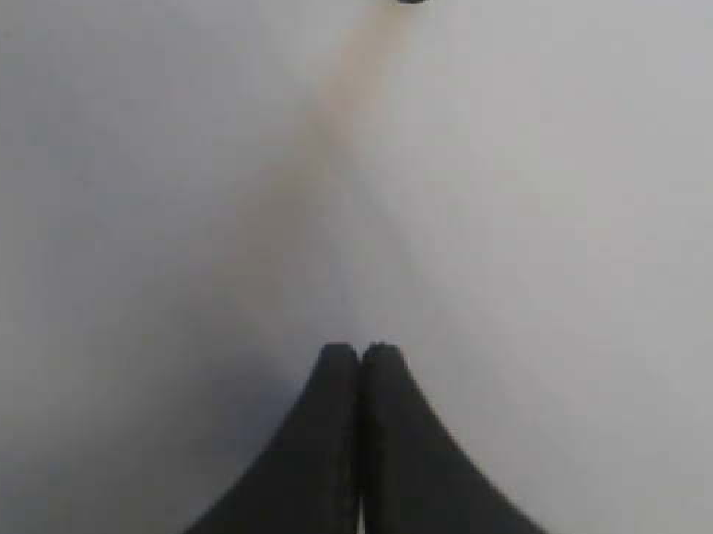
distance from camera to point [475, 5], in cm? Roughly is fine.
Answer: Roughly 18 centimeters.
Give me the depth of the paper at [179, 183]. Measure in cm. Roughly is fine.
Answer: That's 13 centimeters.
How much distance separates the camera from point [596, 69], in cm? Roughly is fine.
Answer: Somewhere near 19 centimeters.
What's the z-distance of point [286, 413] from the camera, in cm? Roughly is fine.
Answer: I'd estimate 14 centimeters.
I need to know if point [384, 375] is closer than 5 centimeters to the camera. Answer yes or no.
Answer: No.
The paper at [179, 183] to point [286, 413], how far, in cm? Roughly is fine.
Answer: Somewhere around 5 centimeters.
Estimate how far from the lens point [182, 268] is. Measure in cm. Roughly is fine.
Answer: The camera is 13 centimeters from point [182, 268].
